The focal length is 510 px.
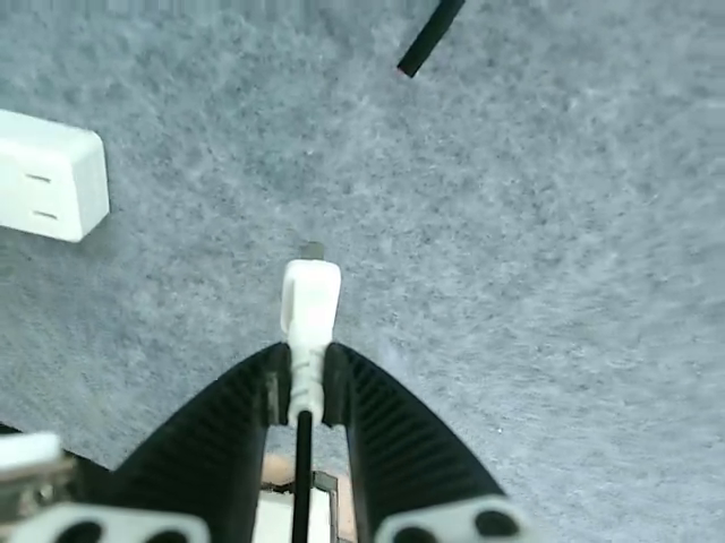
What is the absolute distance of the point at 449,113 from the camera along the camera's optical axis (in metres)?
0.152

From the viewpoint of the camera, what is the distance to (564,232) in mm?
172

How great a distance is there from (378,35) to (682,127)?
9.3 centimetres

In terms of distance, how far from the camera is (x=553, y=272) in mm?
181

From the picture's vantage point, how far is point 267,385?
0.113 m

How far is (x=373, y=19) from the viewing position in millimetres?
139

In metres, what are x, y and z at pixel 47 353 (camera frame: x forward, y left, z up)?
(0.217, 0.129, -0.036)

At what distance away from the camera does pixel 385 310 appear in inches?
7.65

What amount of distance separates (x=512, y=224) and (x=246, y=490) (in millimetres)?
121

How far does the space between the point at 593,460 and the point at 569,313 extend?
0.090 metres

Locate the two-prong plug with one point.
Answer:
[308, 301]

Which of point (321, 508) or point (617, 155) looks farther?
point (321, 508)

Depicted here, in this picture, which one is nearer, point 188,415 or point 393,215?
point 188,415

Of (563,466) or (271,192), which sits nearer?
(271,192)

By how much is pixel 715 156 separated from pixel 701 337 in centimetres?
7.4

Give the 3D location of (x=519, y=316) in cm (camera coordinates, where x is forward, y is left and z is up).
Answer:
(19.3, -6.1, -1.8)

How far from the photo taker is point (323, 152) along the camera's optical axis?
161 mm

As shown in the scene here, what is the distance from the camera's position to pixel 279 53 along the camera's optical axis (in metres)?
0.145
